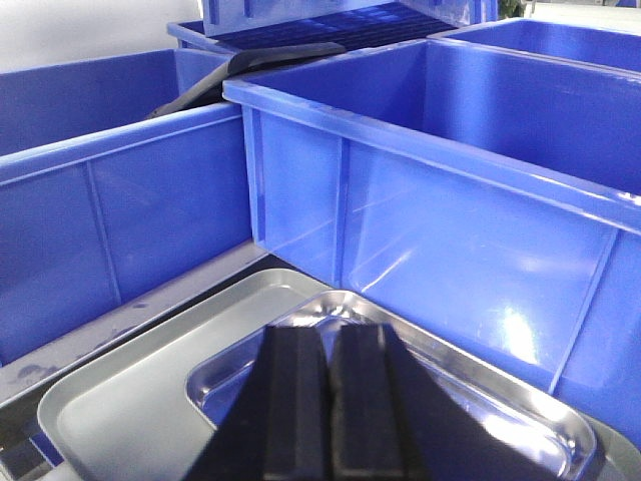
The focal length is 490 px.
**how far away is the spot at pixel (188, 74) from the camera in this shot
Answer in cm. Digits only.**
73.3

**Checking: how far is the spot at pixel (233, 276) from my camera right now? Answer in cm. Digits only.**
48.5

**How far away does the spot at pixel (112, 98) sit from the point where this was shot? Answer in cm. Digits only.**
69.9

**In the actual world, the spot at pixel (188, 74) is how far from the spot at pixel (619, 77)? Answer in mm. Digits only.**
556

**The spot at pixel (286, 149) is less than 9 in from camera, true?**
no

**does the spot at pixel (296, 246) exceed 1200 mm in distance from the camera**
no

